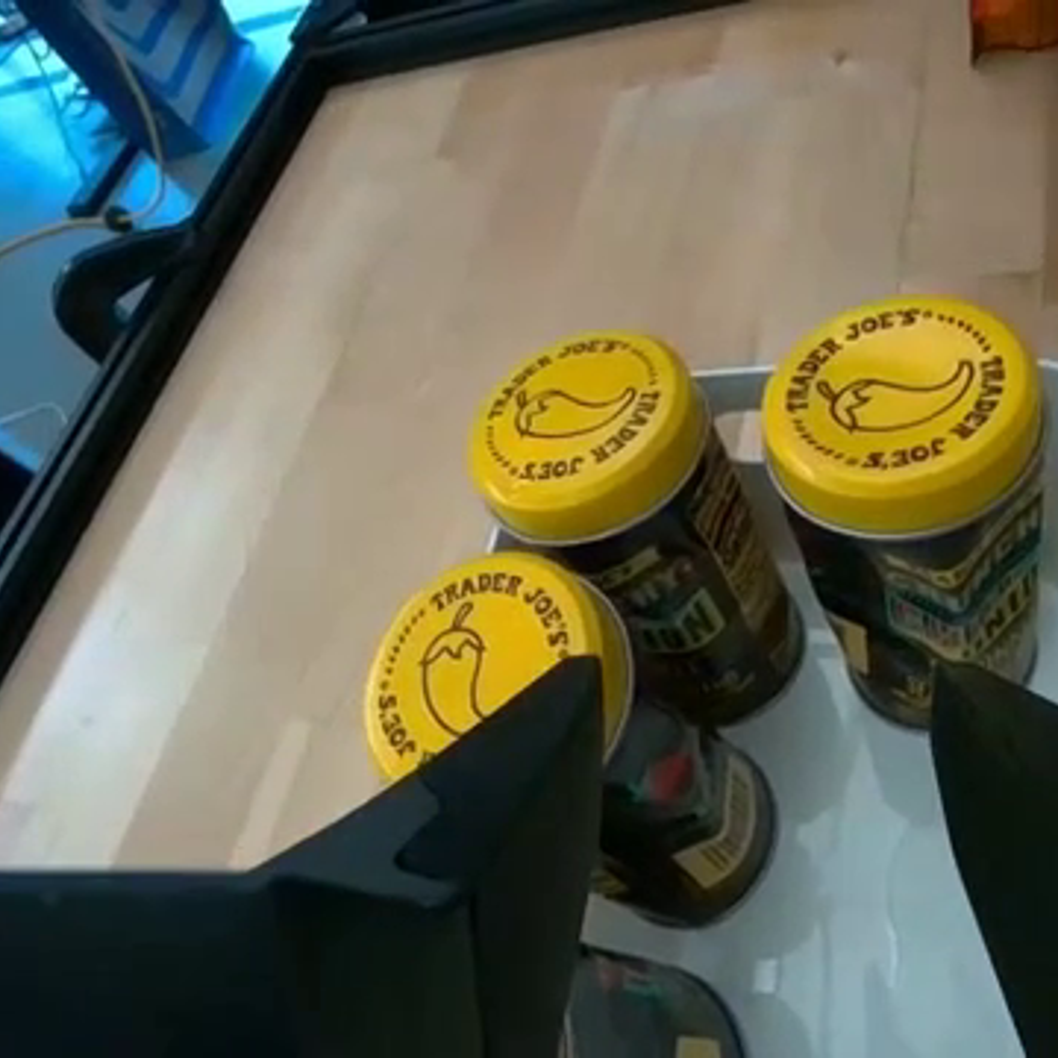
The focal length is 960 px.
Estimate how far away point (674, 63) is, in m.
0.440
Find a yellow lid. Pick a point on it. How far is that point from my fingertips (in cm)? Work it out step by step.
Where the fingertips would meet: at (746, 704), depth: about 11.0 cm
Yellow lid: at (900, 409), depth: about 16.4 cm
Forward = object depth - fingertip depth = 16.4 - 11.0 = 5.4 cm
Right of the fingertips: about 3.2 cm
Down from the fingertips: about -4.1 cm
Straight-line distance = sqrt(forward^2 + right^2 + down^2) = sqrt(5.4^2 + 3.2^2 + (-4.1)^2) = 7.5 cm
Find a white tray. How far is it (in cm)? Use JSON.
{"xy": [841, 959], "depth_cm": 22.3}
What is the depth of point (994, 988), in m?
0.210
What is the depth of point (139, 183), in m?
2.519
